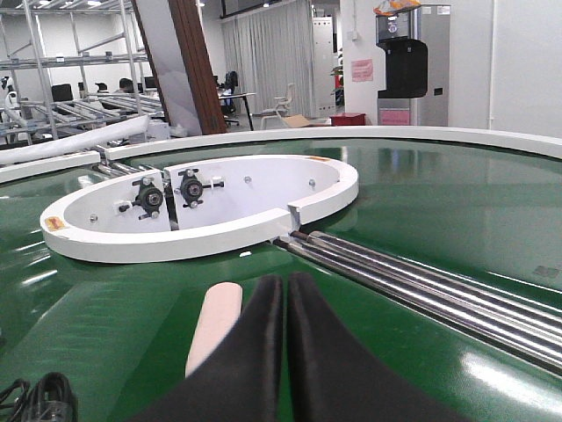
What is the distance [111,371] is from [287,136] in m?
1.396

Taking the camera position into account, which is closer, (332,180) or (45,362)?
(45,362)

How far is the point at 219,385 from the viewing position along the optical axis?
0.238 ft

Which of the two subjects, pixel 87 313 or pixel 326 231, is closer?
pixel 87 313

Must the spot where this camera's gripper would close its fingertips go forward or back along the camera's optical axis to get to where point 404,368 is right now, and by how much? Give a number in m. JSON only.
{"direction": "forward", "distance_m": 0.260}

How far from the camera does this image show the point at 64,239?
67.6 centimetres

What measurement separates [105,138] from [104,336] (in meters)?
1.579

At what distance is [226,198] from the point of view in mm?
1178

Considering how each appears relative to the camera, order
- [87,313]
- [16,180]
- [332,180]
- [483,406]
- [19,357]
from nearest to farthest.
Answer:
1. [483,406]
2. [19,357]
3. [87,313]
4. [332,180]
5. [16,180]

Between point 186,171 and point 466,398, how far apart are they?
0.917 m

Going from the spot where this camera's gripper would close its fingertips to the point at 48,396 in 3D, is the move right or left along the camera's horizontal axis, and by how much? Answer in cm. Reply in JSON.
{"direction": "left", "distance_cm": 19.6}

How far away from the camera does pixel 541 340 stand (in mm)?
401

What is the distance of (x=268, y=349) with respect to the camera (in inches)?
3.79

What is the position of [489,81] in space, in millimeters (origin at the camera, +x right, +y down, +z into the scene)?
(1553, -856, 3275)

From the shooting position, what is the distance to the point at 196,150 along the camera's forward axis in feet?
5.543

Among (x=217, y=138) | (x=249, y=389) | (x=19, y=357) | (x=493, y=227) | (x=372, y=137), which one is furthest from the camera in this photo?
(x=217, y=138)

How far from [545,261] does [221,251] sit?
0.431m

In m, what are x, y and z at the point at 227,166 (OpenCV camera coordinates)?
(-0.147, -0.079, 1.178)

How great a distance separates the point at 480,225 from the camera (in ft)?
2.243

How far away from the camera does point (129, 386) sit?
393mm

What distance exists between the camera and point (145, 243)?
0.629 meters

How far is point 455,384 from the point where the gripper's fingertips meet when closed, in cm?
30.2

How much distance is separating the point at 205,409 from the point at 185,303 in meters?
0.483

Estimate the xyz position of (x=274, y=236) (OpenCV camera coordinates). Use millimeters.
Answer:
(-12, 65, 682)

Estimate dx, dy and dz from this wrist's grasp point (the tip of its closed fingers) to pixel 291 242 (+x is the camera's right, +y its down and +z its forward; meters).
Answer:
(0.014, 0.043, 0.556)

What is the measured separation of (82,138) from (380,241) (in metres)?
1.582

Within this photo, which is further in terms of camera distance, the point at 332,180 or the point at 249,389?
the point at 332,180
